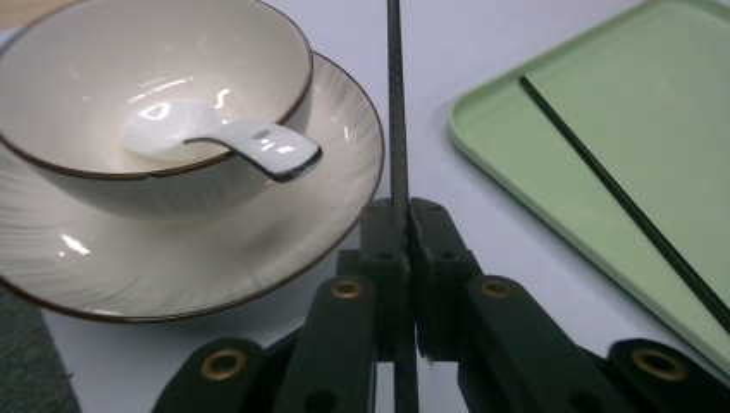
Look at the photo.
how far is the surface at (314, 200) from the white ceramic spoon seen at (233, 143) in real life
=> ~8.0 centimeters
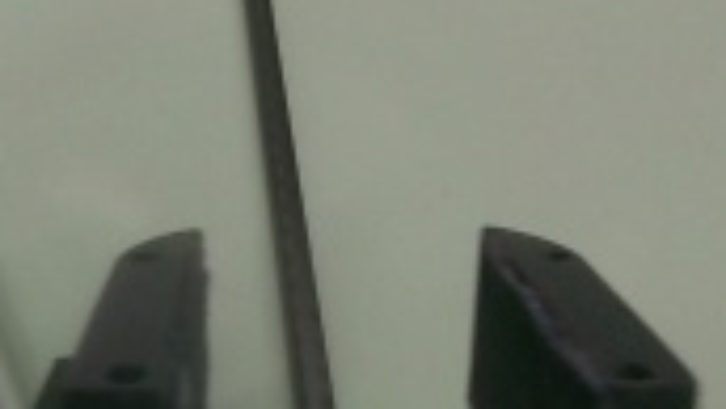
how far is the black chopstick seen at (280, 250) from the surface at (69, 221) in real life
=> ~3.5 centimeters
